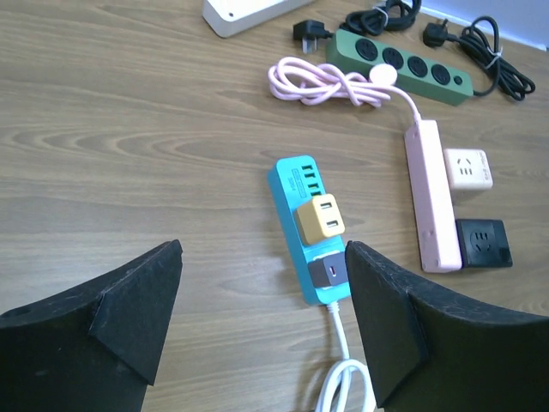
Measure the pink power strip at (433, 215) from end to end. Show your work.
Actual size ~ 19.7 cm
Edges: (418, 121), (443, 272)
Size in the image = sqrt((443 - 418)**2 + (272 - 121)**2) = 153 px
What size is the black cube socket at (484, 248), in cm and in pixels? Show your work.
Actual size ~ 5.7 cm
Edges: (484, 220), (484, 267)
Size in the image = 267 - 220 = 47 px
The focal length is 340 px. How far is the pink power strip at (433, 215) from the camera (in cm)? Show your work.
Depth = focal length * actual size / size in the image = 340 * 19.7 / 153 = 43.8 cm
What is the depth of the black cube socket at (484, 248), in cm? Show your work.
Depth = focal length * actual size / size in the image = 340 * 5.7 / 47 = 41.2 cm
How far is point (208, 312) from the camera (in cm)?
31.9
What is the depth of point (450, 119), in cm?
53.1
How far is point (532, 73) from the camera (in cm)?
66.8
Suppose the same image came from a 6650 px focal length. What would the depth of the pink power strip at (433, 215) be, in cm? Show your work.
Depth = focal length * actual size / size in the image = 6650 * 19.7 / 153 = 856.2 cm
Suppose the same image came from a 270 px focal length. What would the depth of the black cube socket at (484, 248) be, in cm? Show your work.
Depth = focal length * actual size / size in the image = 270 * 5.7 / 47 = 32.7 cm
